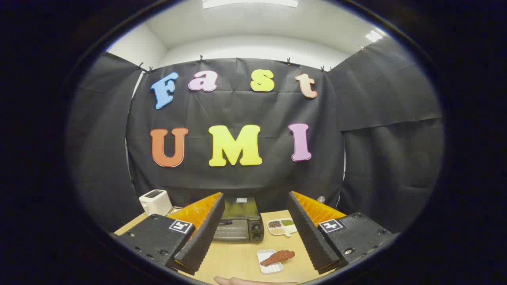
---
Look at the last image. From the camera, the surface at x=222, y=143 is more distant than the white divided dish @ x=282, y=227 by 29.1 cm.
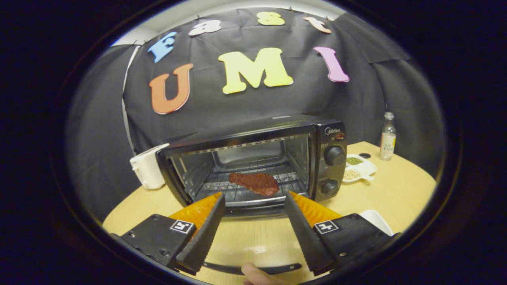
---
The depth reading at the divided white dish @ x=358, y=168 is 28.9 cm.
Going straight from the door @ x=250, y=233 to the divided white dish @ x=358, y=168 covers 35.8 cm.
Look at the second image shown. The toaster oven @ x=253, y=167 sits 38.1 cm from the camera.
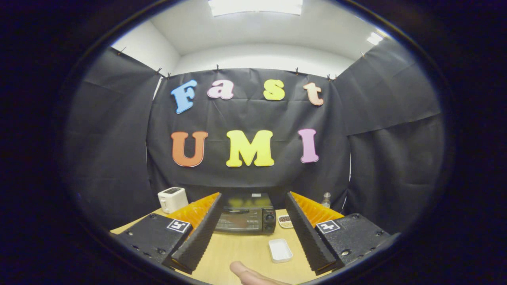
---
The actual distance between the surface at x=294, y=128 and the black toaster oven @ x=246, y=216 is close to 78.5 cm.
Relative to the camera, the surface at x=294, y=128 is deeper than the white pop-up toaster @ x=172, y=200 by 41.2 cm.
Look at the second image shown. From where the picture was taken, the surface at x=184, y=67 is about 49.6 cm away.
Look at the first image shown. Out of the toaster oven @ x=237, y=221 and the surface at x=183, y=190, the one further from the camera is the surface at x=183, y=190.
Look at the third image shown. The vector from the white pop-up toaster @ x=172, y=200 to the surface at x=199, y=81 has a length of 115.0 cm.
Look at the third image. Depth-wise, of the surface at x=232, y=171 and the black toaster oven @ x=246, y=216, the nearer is the black toaster oven @ x=246, y=216.
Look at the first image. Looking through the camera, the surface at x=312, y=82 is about 92.6 cm away.
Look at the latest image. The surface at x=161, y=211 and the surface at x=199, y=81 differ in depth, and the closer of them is the surface at x=161, y=211.
